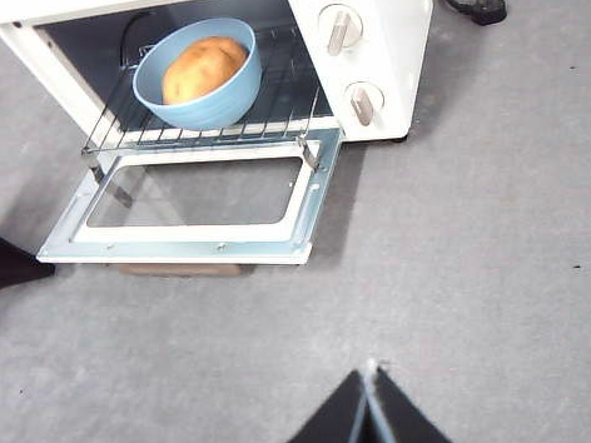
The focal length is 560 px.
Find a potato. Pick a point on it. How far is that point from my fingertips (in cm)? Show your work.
Where the fingertips would meet: pixel (368, 383), depth ≈ 13.4 cm
Potato: pixel (204, 68), depth ≈ 50.3 cm
Ahead = object depth - fingertip depth = 50.3 - 13.4 = 36.9 cm
Right of the fingertips ≈ -14.6 cm
Down from the fingertips ≈ -21.0 cm
Distance = sqrt(ahead^2 + right^2 + down^2) = sqrt(36.9^2 + (-14.6)^2 + (-21.0)^2) = 44.9 cm
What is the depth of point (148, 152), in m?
0.613
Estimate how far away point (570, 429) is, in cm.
39.6
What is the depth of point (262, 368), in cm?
48.3
